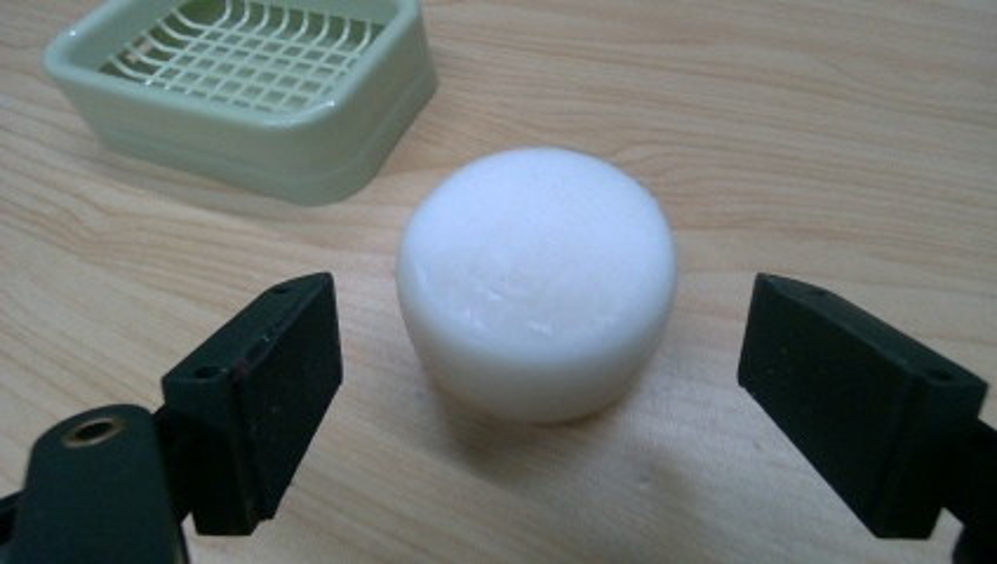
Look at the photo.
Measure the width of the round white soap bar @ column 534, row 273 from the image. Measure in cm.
6.0 centimeters
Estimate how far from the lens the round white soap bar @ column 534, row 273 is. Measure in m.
0.110 meters
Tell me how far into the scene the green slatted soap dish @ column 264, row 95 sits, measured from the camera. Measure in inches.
7.3 inches
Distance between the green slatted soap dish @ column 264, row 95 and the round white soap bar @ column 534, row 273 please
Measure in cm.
13.6 centimeters
